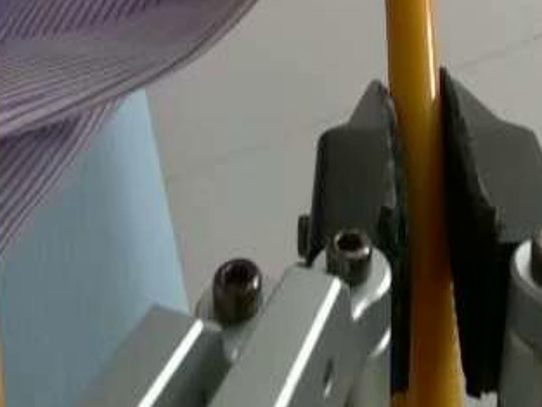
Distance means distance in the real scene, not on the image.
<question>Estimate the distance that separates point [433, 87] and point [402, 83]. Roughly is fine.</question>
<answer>Looks like 7 millimeters.</answer>
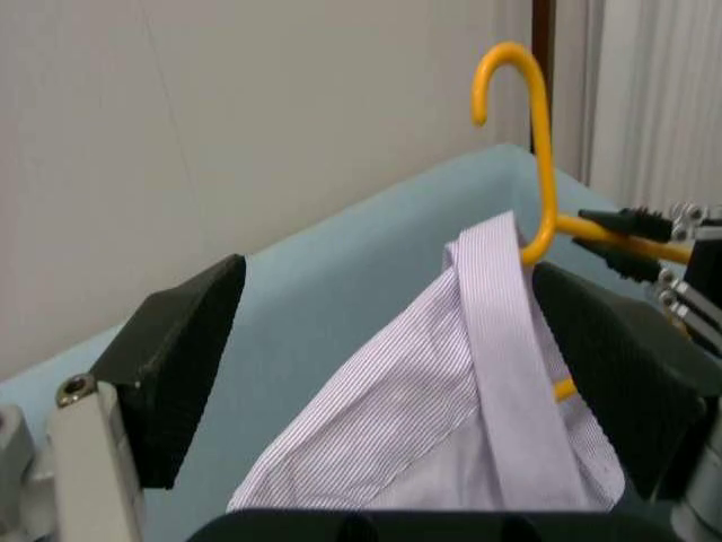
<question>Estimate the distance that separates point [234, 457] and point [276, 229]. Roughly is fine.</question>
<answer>Looks like 283 millimeters.</answer>
